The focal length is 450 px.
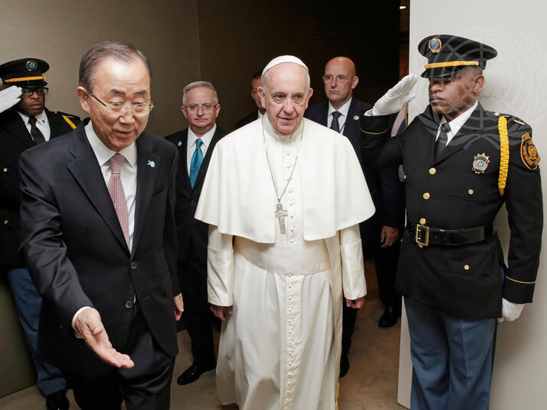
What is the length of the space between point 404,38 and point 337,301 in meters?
6.20

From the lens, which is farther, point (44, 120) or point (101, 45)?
point (44, 120)

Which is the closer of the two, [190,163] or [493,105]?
[493,105]

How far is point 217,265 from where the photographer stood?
2472mm

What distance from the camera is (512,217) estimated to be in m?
2.06

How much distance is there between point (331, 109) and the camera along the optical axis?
3435 millimetres

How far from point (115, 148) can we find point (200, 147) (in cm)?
156

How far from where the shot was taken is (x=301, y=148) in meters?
2.35

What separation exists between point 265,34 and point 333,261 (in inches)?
131

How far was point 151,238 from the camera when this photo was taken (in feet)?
5.91

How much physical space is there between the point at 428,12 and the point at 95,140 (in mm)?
1835

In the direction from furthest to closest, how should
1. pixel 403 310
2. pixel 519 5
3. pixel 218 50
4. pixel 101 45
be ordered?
pixel 218 50 → pixel 403 310 → pixel 519 5 → pixel 101 45

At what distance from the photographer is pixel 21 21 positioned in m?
3.02

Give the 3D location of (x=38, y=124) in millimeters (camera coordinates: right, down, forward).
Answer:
(-1526, -524, 2915)

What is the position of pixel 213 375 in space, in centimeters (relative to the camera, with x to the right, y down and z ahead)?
(-44, 125, 332)

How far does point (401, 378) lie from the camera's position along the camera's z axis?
2918 mm

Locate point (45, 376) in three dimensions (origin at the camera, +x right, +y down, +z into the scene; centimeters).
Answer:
(-153, 115, 301)

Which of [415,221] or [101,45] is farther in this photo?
[415,221]

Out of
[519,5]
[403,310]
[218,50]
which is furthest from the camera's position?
[218,50]

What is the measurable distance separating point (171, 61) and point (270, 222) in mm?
2312

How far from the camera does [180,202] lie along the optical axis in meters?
3.20

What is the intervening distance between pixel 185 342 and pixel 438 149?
106 inches

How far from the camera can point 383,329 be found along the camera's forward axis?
3.99 metres
